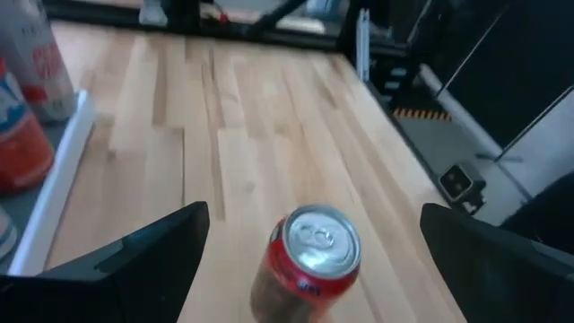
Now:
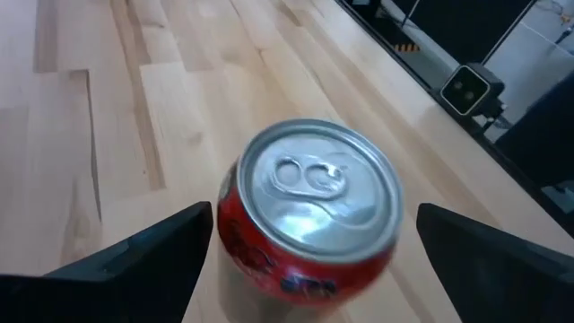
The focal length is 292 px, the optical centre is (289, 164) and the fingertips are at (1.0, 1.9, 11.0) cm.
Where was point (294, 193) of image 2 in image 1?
[308, 243]
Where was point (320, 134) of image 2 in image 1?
[326, 214]
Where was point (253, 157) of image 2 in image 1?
[293, 222]
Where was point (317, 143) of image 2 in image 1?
[323, 218]
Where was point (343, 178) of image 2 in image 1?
[333, 239]
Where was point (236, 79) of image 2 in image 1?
[282, 147]
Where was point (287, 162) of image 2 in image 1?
[306, 228]
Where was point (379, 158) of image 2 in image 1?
[354, 230]
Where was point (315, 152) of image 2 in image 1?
[321, 224]
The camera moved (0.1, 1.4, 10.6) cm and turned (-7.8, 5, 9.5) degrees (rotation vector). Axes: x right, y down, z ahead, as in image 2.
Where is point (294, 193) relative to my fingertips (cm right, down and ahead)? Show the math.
In image 1: (308, 243)
Lens distortion: small
Without the rotation = (308, 243) rotated by (7.8, -5, -9.5) degrees = (292, 200)
Shift in y = 200 - 193 = 7 px, too small to triangulate
Depth by eye: about 8.7 cm
Right of the camera = (x - centre x) * depth / focal length = (294 - 289) * 8.7 / 292 = 0.1 cm
Down from the camera = (y - centre y) * depth / focal length = (193 - 164) * 8.7 / 292 = 0.9 cm
Offset = (right, down, depth) - fingertips = (0.1, 0.9, 8.7) - (1.0, 1.9, 11.0) = (-0.9, -1.0, -2.3) cm
If I closed now, would that point be between the fingertips? maybe
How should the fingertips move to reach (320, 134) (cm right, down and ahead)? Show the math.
In image 1: (326, 214)
Lens distortion: small
Without the rotation = (326, 214) rotated by (7.8, -5, -9.5) degrees = (304, 169)
Shift in y = 169 - 134 = 35 px
Pixels from centre = 169 - 164 = 5 px
Depth = (focal length * move down - pixels from centre * move ahead) / shift = (292 * 1.4 - 5 * 10.6) / 35 = (408.8 - 53) / 35 = 355.8 / 35 = 10.2 cm
Right of the camera = (x - centre x) * depth / focal length = (320 - 289) * 10.2 / 292 = 1.1 cm
Down from the camera = (y - centre y) * depth / focal length = (134 - 164) * 10.2 / 292 = -1.0 cm
Offset = (right, down, depth) - fingertips = (1.1, -1.0, 10.2) - (1.0, 1.9, 11.0) = (0.1, -2.9, -0.8) cm
If I closed now, would that point be between the fingertips? no
